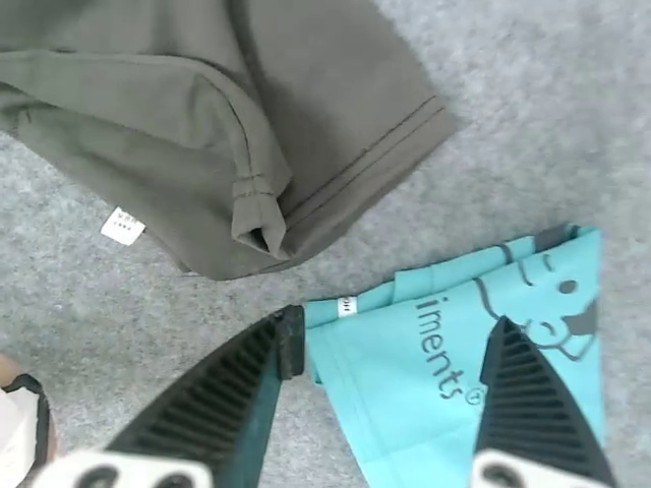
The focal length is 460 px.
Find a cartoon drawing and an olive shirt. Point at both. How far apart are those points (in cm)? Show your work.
Cartoon drawing: pixel (539, 306), depth ≈ 25.6 cm
Olive shirt: pixel (154, 113), depth ≈ 21.1 cm
Difference across the image ≈ 21.8 cm
Depth difference = 25.6 - 21.1 = 4.5 cm
Total distance = √(difference across the image² + depth difference²) = √(21.8² + 4.5²) = 22.3 cm
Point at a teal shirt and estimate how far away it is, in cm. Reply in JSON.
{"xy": [387, 408], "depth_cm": 25.8}
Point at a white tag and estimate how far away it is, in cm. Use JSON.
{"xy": [123, 227], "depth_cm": 22.8}
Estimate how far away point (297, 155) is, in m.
0.23
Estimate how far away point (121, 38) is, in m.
0.20
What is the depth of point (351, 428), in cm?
25.8
